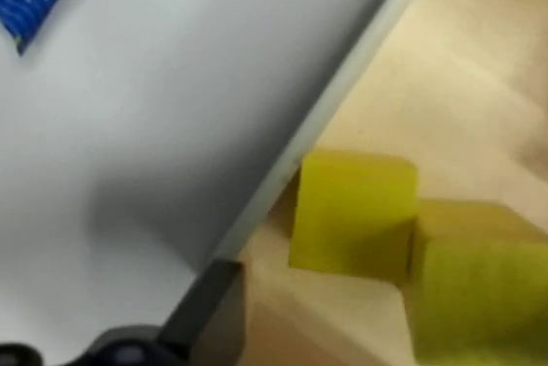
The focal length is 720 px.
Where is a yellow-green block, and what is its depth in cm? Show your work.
Pixel: (359, 185)
Edges: (346, 274), (363, 153)
Size in the image = √((363 − 346)² + (274 − 153)²) = 122 px
True size ≈ 3.0 cm
Distance = focal length × true size / size in the image = 720 × 3.0 / 122 = 17.7 cm
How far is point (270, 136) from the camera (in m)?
0.211
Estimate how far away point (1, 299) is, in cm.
22.7
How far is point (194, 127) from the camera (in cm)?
21.3
